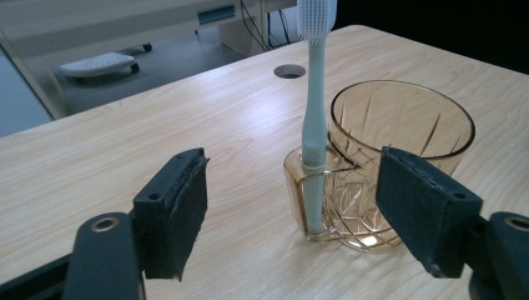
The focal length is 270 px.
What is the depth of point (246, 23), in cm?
165.5
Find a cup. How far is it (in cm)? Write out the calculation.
Position in the image: (388, 113)
Opposite edges: (314, 239), (426, 87)
Size in the image = √((426 - 314)² + (239 - 87)²) = 189 px
Real size ≈ 12.6 cm
Depth = focal length × real size / size in the image = 270 × 12.6 / 189 = 18.0 cm
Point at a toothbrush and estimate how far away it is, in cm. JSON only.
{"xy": [315, 128], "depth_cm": 13.0}
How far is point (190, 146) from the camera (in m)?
0.297
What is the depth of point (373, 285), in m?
0.180
